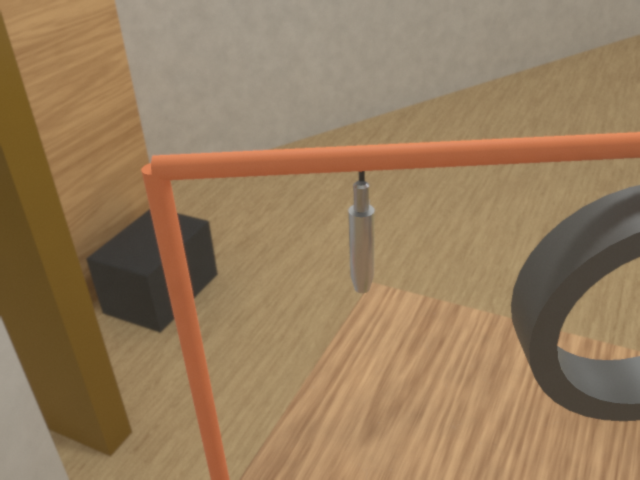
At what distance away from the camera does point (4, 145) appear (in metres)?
1.18

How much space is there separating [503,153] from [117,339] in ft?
6.46

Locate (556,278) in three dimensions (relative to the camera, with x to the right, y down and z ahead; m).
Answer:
(0.081, 0.013, 0.225)

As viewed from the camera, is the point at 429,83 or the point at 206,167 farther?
the point at 429,83

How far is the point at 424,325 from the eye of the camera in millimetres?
661

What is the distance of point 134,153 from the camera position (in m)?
2.20

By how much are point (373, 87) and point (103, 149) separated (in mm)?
1564

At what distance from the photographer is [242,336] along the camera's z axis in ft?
6.62

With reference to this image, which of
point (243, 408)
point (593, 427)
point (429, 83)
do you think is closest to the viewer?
point (593, 427)

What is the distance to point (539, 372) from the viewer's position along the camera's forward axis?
24.5 centimetres

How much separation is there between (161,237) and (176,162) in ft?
0.10

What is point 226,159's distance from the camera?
218 mm

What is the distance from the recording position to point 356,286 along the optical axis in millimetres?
246

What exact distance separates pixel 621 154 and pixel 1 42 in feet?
3.80

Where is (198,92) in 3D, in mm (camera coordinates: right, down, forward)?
(-506, -614, 2740)

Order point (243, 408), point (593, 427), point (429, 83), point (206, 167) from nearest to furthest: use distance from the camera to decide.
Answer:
point (206, 167)
point (593, 427)
point (243, 408)
point (429, 83)

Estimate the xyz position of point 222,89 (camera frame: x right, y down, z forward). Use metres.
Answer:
(-0.414, -0.639, 2.792)

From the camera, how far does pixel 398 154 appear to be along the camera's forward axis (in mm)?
217

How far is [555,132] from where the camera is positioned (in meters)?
3.07

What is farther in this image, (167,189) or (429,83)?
(429,83)

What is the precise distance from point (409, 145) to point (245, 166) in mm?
55

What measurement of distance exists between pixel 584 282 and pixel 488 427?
365mm
